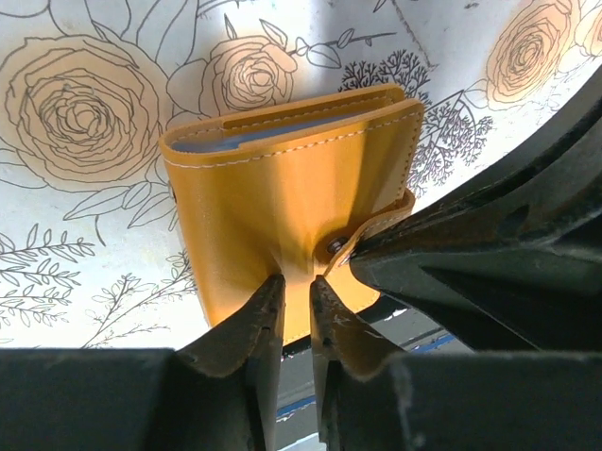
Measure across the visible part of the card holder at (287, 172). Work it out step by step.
True span ≈ 8.0 cm
Edges: (185, 243), (413, 198)
Span in the image = sqrt((413 - 185)^2 + (243 - 198)^2) = 232 px
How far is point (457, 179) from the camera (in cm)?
17.6
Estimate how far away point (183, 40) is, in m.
0.095
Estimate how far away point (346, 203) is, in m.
0.131
